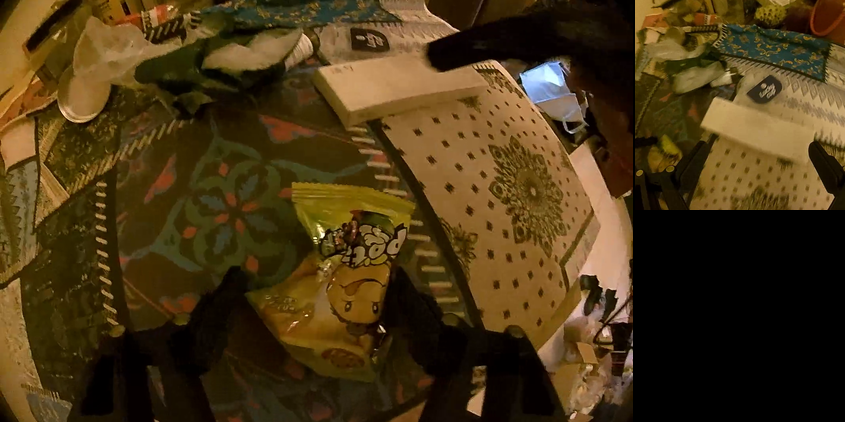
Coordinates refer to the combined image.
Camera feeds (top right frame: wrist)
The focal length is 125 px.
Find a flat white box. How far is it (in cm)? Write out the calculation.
Location: (757, 128)
Edge pixels: (752, 148), (764, 114)
Size in the image = sqrt((764 - 752)**2 + (148 - 114)**2) = 36 px
True size ~ 4.9 cm
Depth = focal length * true size / size in the image = 125 * 4.9 / 36 = 17.0 cm
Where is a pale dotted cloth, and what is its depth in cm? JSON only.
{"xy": [761, 187], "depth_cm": 14.0}
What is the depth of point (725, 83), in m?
0.192
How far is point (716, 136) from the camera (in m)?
0.168
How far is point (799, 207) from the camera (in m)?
0.126
